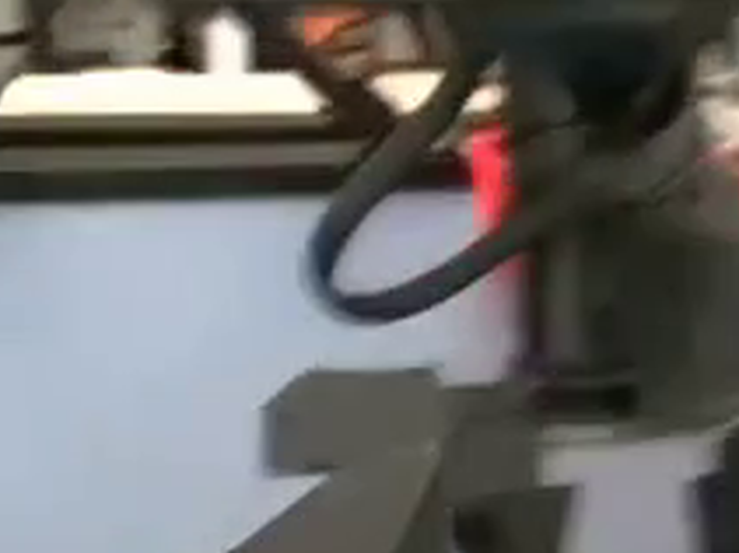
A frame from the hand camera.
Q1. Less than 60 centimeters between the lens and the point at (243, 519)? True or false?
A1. true

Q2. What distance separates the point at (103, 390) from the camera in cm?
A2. I'd estimate 45.2 centimeters.

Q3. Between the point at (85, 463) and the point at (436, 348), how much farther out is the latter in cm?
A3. 6.5 centimeters, approximately.

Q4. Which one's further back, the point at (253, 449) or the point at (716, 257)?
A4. The point at (253, 449), by depth.

